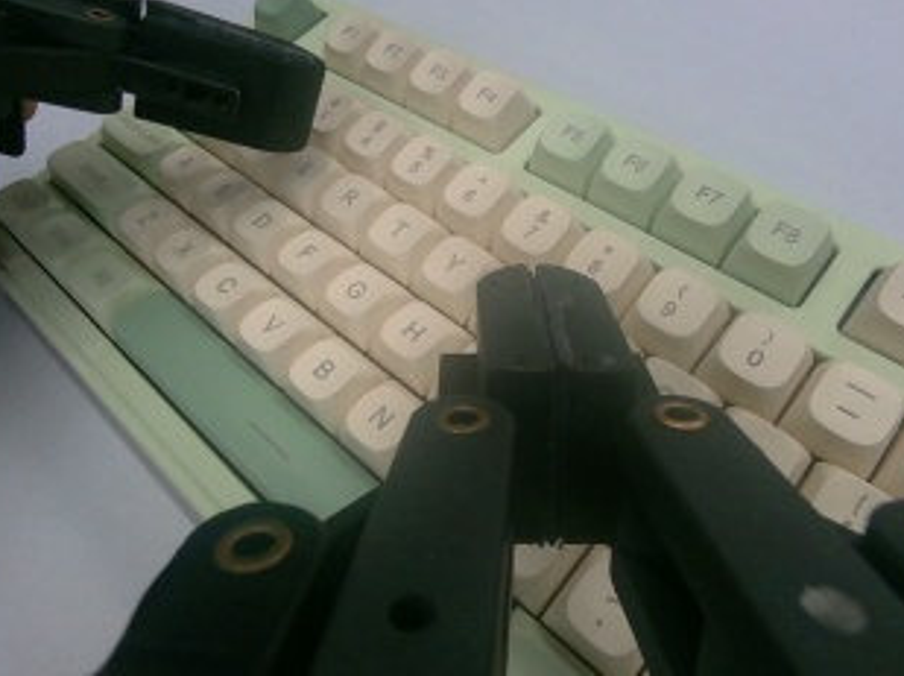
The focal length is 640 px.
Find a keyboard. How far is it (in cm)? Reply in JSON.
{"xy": [241, 282], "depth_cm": 15.5}
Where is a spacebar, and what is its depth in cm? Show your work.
Position in the image: (267, 437)
Edges: (207, 441), (266, 379)
Span in the image = √((266 − 207)² + (441 − 379)²) = 86 px
Physical span ≈ 1.8 cm
Depth = focal length × physical span / span in the image = 640 × 1.8 / 86 = 13.4 cm
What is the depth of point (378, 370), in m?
0.140
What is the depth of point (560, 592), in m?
0.111
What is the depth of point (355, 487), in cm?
12.6
